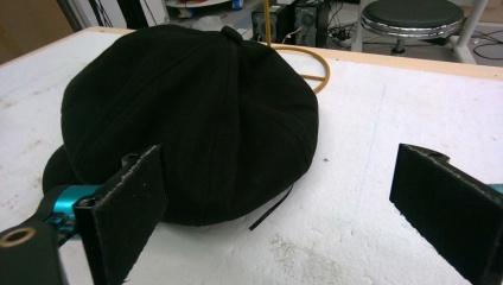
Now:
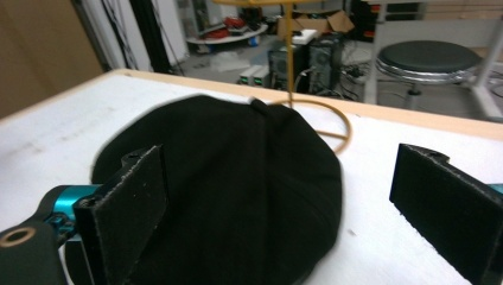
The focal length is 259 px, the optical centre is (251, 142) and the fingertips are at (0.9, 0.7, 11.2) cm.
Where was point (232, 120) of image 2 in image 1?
[204, 46]
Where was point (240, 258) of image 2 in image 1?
[213, 172]
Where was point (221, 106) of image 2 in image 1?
[191, 33]
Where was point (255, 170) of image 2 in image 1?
[228, 92]
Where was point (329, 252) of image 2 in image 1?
[303, 175]
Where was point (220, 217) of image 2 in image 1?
[192, 135]
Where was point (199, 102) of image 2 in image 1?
[168, 28]
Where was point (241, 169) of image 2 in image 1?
[213, 91]
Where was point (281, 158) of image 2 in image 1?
[257, 90]
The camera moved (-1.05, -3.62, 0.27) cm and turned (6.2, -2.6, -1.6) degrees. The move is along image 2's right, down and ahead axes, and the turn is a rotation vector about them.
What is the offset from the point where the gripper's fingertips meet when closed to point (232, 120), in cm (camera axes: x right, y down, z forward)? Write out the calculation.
Match in image 1: (204, 46)
Lens distortion: small
Corrected for the turn = (204, 46) rotated by (-6.2, 2.6, 1.6) degrees = (220, 76)
Disparity in y = 76 - 120 = -44 px
Pixels from centre = 76 - 142 = -66 px
Depth = (focal length * move down - pixels from centre * move ahead) / disparity = (259 * (-3.62) - (-66) * 0.27) / (-44) = (-937.58 - (-17.82)) / (-44) = -919.76 / (-44) = 20.9 cm
Right of the camera = (x - centre x) * depth / focal length = (232 - 251) * 20.9 / 259 = -1.5 cm
Down from the camera = (y - centre y) * depth / focal length = (120 - 142) * 20.9 / 259 = -1.8 cm
From the fingertips = (right, down, depth) - fingertips = (-1.5, -1.8, 20.9) - (0.9, 0.7, 11.2) = (-2.4, -2.5, 9.7) cm
Between the fingers? no
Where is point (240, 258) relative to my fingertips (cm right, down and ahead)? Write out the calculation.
Match in image 1: (213, 172)
Lens distortion: small
Corrected for the turn = (213, 172) rotated by (-6.2, 2.6, 1.6) degrees = (223, 200)
Disparity in y = 200 - 258 = -58 px
Pixels from centre = 200 - 142 = 58 px
Depth = (focal length * move down - pixels from centre * move ahead) / disparity = (259 * (-3.62) - 58 * 0.27) / (-58) = (-937.58 - 15.66) / (-58) = -953.24 / (-58) = 16.4 cm
Right of the camera = (x - centre x) * depth / focal length = (240 - 251) * 16.4 / 259 = -0.7 cm
Down from the camera = (y - centre y) * depth / focal length = (258 - 142) * 16.4 / 259 = 7.3 cm
From the fingertips = (right, down, depth) - fingertips = (-0.7, 7.3, 16.4) - (0.9, 0.7, 11.2) = (-1.6, 6.6, 5.2) cm
Between the fingers? no
